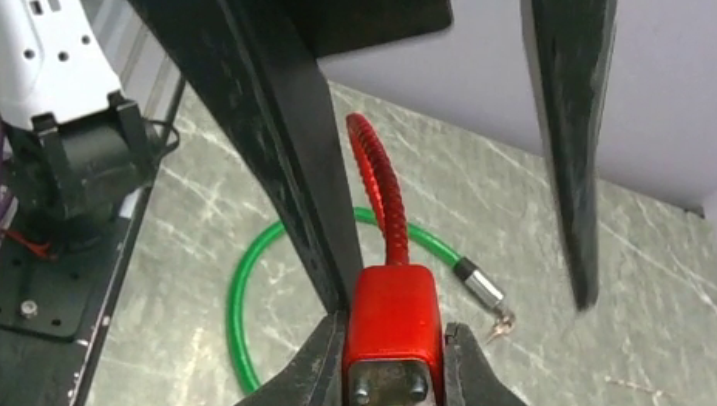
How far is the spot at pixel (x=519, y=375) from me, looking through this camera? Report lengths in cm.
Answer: About 64.2 centimetres.
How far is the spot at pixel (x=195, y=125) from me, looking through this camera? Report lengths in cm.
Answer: About 66.5 centimetres.
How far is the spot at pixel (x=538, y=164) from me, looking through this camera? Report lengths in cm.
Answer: About 81.9 centimetres.
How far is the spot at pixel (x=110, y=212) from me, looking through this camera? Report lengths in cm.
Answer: About 55.5 centimetres.
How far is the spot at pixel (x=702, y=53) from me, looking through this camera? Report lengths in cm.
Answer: About 72.1 centimetres.
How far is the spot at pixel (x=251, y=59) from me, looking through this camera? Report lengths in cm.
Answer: About 13.0 centimetres.
